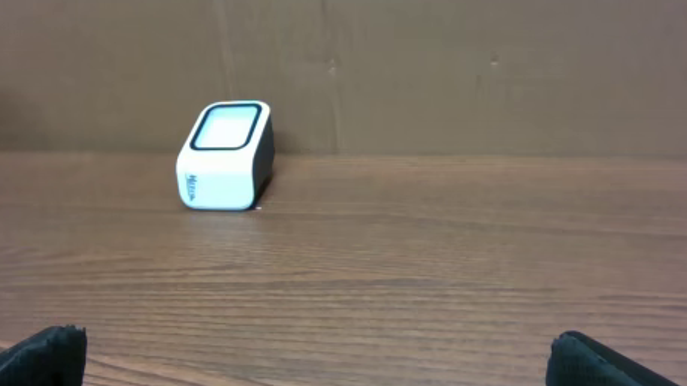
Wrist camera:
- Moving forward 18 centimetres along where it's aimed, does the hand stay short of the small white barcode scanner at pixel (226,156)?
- yes
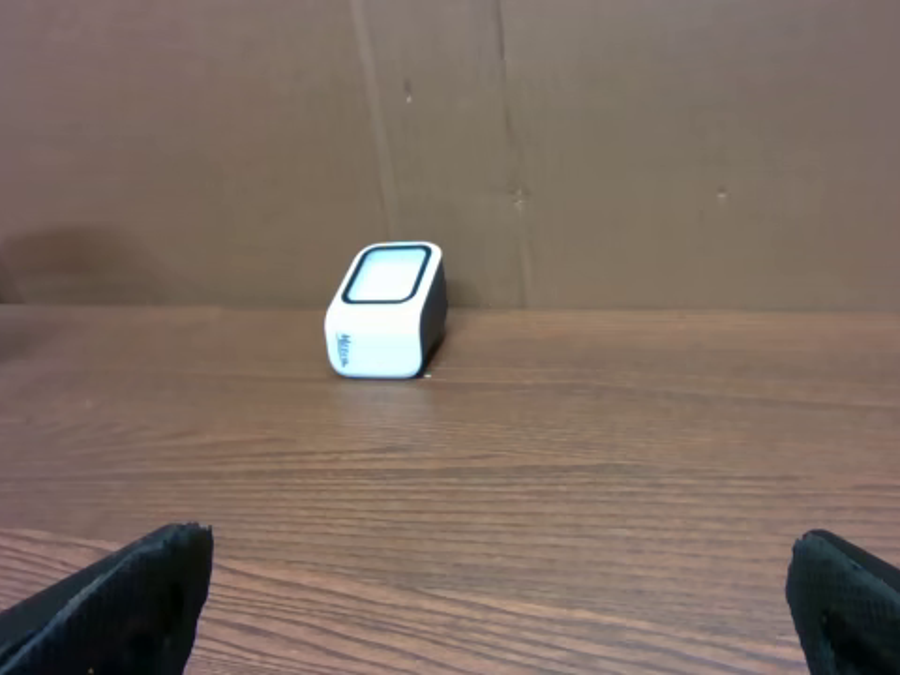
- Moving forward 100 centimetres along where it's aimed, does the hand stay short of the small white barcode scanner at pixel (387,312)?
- no
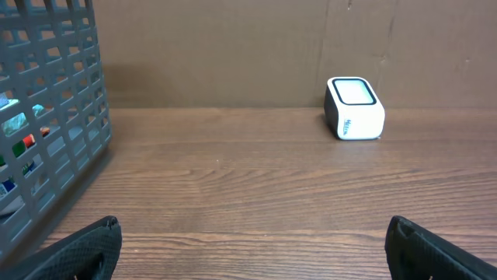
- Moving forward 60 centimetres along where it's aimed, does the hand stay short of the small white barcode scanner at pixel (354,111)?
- no
